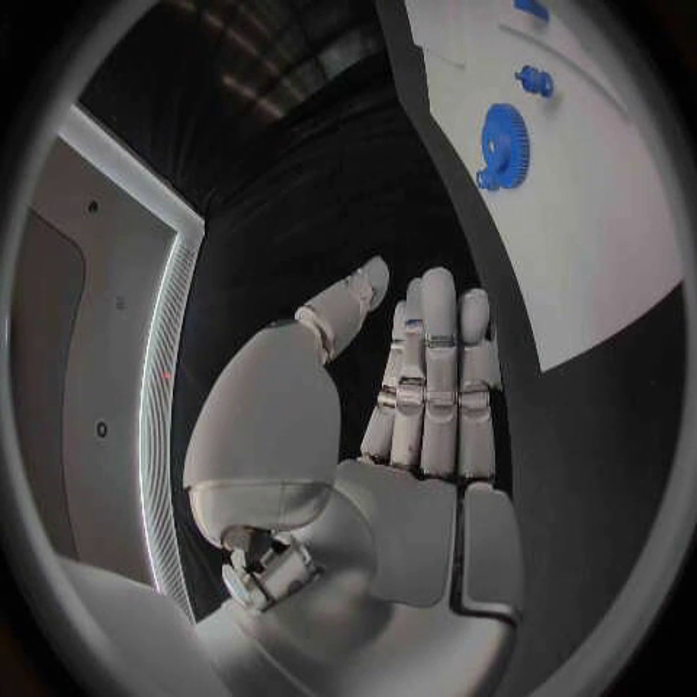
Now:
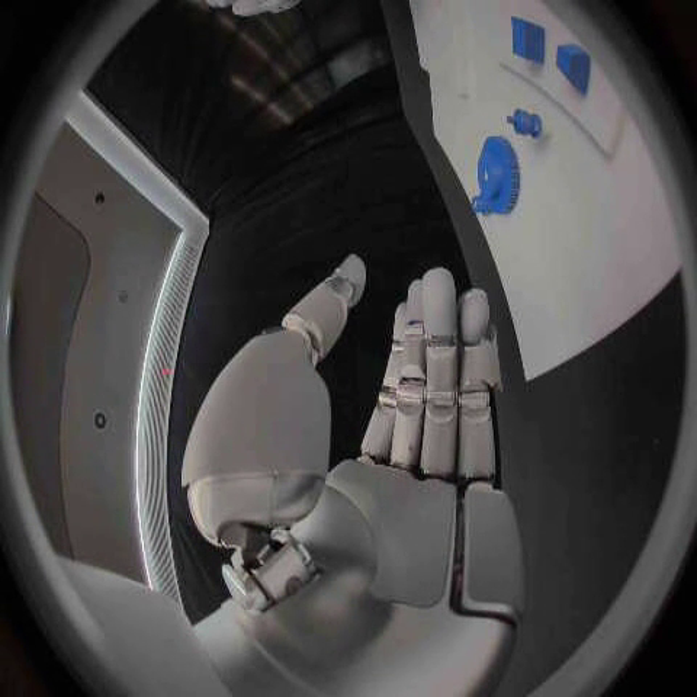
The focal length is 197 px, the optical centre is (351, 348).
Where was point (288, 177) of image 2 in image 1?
[282, 172]
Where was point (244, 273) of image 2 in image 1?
[241, 272]
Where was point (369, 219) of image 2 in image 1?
[366, 209]
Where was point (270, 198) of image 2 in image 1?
[265, 194]
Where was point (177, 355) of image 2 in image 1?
[177, 358]
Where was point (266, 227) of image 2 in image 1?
[262, 223]
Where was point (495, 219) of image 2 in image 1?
[503, 195]
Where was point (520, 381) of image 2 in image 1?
[533, 371]
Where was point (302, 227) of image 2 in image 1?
[298, 221]
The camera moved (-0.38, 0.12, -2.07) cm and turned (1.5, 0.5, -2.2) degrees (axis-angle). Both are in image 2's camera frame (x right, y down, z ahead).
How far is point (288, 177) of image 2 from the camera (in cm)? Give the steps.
In image 1: (282, 172)
Lens distortion: too large to triangulate
Estimated depth ~ 119.7 cm
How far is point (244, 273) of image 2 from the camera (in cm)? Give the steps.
In image 1: (241, 272)
Lens distortion: too large to triangulate
Estimated depth ~ 115.3 cm
